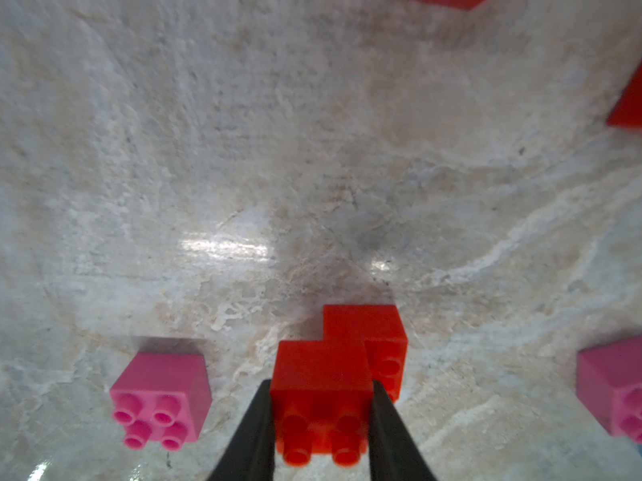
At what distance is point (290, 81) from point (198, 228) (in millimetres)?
59

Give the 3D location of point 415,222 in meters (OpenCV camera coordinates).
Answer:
(0.035, -0.006, 0.100)

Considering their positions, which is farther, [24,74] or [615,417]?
[615,417]

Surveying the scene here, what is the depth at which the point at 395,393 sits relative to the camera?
105mm

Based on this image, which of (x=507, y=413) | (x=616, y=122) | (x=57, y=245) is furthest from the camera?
(x=507, y=413)

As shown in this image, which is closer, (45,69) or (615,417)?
(45,69)

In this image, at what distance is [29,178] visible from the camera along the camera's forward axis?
0.321 feet

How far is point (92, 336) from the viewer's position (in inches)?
4.95

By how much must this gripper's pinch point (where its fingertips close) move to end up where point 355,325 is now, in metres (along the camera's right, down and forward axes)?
(0.010, -0.020, 0.010)

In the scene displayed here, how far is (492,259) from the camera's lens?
0.345ft

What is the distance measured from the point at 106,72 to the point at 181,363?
0.11 meters

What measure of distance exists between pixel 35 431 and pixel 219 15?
21.8 cm

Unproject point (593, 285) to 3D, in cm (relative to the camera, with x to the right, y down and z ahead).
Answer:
(11.3, 1.7, 10.9)

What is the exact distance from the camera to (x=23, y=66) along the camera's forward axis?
3.31 inches

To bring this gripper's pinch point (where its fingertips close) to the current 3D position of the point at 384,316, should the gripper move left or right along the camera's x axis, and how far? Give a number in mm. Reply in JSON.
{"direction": "right", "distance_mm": 22}

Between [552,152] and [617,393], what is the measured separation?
98mm

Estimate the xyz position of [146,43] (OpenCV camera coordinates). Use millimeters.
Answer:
(-51, -54, 81)

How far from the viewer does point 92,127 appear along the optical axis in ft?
0.30

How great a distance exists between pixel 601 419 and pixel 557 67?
0.14 m

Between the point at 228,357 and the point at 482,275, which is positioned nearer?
the point at 482,275

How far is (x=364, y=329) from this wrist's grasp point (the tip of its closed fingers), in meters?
0.03

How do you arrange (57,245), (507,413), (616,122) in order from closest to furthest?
(616,122)
(57,245)
(507,413)

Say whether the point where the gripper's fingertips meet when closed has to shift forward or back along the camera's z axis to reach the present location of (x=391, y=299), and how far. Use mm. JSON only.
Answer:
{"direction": "forward", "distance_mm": 19}

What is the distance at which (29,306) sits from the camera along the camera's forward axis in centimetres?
12.0

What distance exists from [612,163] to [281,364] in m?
0.13

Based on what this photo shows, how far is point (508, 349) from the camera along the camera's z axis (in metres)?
0.12

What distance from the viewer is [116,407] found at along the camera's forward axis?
11.0 cm
